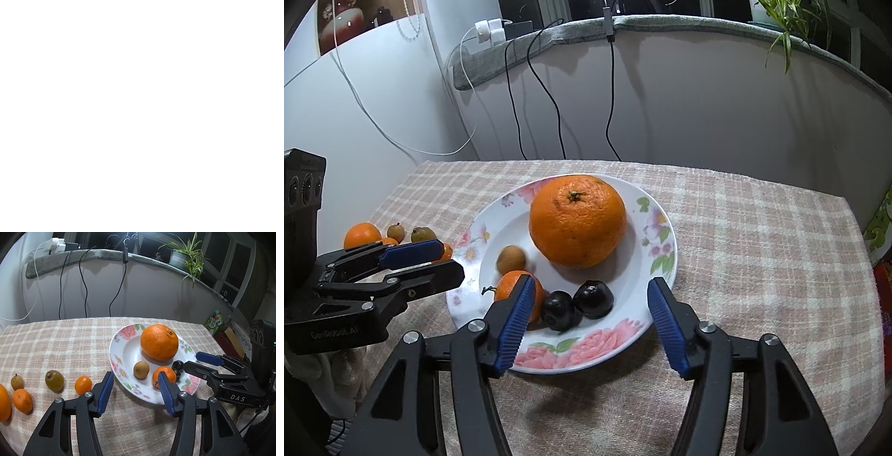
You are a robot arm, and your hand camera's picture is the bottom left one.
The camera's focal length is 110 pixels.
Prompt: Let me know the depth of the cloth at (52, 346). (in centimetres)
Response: 16.8cm from the camera.

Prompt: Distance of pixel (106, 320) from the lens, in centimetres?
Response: It's about 26.7cm away.

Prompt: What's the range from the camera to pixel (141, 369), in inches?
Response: Roughly 6.1in.

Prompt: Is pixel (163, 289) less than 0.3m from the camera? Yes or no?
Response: No.

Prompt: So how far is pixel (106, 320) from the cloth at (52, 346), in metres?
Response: Around 0.153m, point to point.

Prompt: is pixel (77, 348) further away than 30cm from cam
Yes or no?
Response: No.

